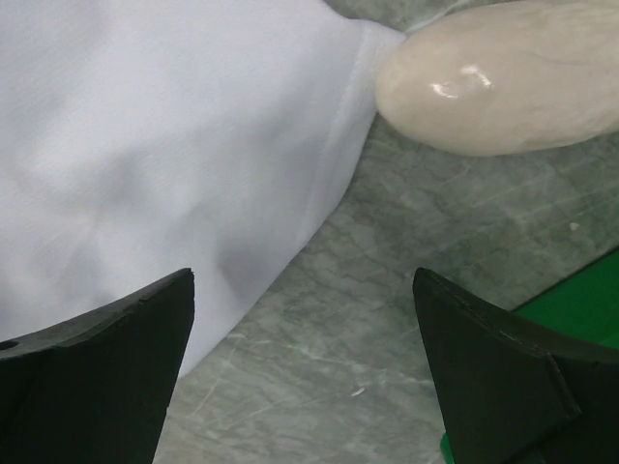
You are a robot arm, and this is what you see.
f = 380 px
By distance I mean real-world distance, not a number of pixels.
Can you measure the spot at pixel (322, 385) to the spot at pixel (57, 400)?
17.5 cm
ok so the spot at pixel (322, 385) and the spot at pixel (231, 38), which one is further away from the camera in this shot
the spot at pixel (322, 385)
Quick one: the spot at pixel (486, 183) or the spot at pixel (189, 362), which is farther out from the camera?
the spot at pixel (189, 362)
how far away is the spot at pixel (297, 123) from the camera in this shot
15.6 cm
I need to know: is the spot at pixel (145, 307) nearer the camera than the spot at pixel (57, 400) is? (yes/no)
no
